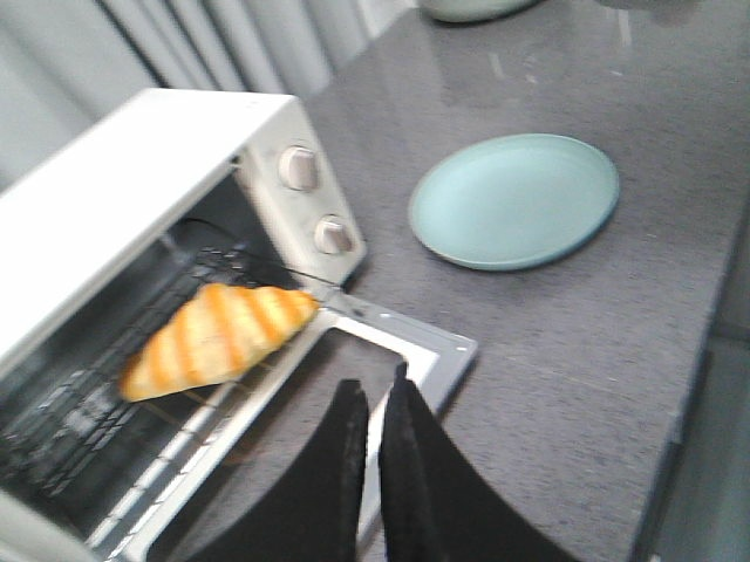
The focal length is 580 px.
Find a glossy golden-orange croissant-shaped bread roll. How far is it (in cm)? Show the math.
Location: (223, 333)
Endpoints: (149, 398), (274, 287)
Size in pixels = sqrt((274 - 149)^2 + (398 - 287)^2) = 167 px
True size: about 12.0 cm
Distance from the camera = focal length * true size / size in pixels = 580 * 12.0 / 167 = 41.7 cm
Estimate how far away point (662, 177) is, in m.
0.559
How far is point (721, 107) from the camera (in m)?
0.606
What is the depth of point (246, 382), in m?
0.474
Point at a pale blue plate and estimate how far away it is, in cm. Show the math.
Location: (513, 201)
Endpoints: (409, 216), (618, 188)
Size in pixels = sqrt((618 - 409)^2 + (216 - 188)^2) = 211 px
True size: about 19.8 cm
Distance from the camera = focal length * true size / size in pixels = 580 * 19.8 / 211 = 54.4 cm
